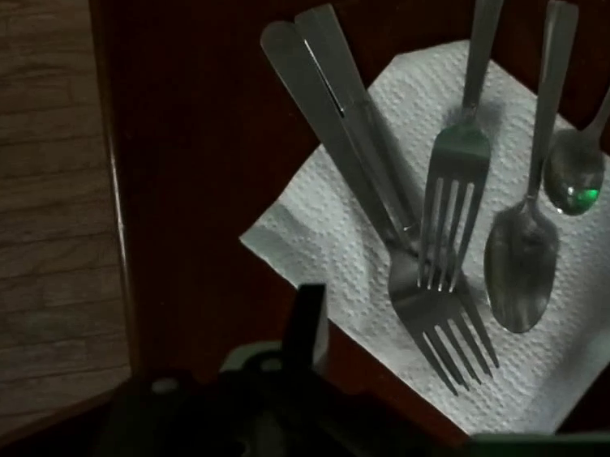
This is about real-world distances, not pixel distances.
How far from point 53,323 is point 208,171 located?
91.0cm

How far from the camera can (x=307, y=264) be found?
273 mm

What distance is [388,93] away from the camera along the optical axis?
0.905 ft

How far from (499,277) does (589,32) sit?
0.420 feet

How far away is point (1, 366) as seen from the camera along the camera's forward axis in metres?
1.086

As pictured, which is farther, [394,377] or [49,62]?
[49,62]

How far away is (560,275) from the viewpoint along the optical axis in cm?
26.4

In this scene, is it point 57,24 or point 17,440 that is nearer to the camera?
point 17,440

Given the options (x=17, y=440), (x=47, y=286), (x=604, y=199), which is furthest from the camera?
(x=47, y=286)

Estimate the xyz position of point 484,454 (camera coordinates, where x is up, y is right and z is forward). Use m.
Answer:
(-0.034, 0.027, 0.085)

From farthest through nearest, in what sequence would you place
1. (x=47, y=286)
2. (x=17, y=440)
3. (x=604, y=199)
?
1. (x=47, y=286)
2. (x=17, y=440)
3. (x=604, y=199)

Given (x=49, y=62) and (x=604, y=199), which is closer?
(x=604, y=199)

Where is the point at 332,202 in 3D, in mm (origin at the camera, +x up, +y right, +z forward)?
(12, 13, 273)

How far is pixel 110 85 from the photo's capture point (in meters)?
0.289

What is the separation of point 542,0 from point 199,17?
16.3cm

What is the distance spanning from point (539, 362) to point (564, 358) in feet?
0.038

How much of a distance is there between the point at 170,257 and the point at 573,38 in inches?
8.51

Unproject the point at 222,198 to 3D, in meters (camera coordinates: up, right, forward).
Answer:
(0.014, -0.037, 0.281)

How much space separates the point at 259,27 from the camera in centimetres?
28.6

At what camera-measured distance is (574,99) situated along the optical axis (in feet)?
0.892

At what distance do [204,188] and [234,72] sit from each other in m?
0.056

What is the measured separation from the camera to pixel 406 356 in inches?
10.50

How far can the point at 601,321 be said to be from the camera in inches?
10.25
